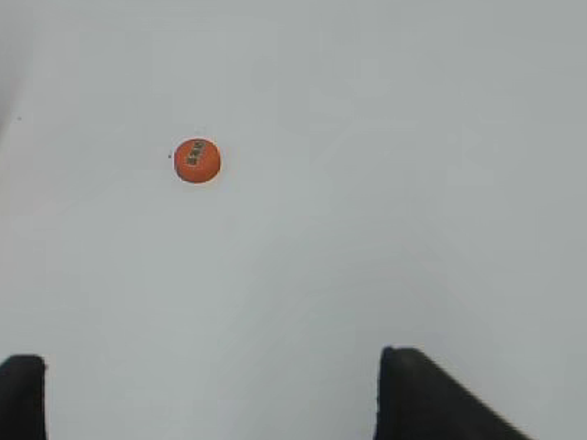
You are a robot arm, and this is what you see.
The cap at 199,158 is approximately 3.0 centimeters in width.
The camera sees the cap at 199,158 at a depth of 44.5 centimeters.
